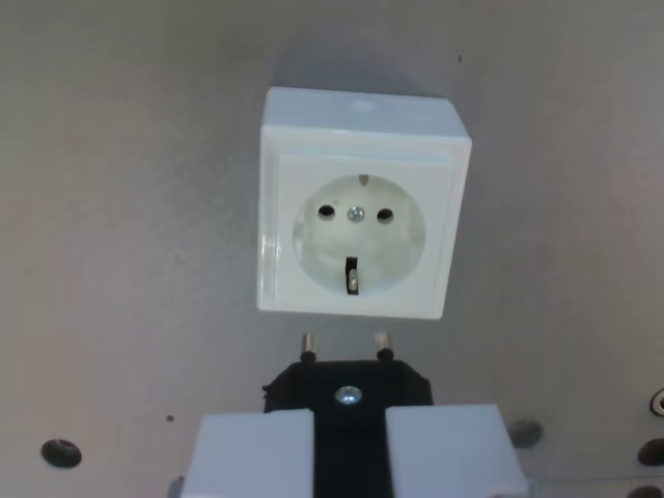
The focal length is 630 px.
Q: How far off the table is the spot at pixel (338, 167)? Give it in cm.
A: 5.1 centimeters.
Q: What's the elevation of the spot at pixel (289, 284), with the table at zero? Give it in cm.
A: 5.0 centimeters.
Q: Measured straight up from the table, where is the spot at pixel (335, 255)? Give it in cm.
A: 3.5 centimeters.
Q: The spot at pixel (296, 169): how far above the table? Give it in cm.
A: 5.1 centimeters.
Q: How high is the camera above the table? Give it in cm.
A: 21.7 centimeters.
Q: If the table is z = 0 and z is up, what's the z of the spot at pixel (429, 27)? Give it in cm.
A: 0.0 centimeters.
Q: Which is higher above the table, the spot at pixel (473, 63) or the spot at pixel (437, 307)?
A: The spot at pixel (437, 307).
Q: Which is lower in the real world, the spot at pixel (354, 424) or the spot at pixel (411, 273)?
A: The spot at pixel (411, 273).
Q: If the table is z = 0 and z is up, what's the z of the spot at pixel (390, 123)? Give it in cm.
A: 3.8 centimeters.
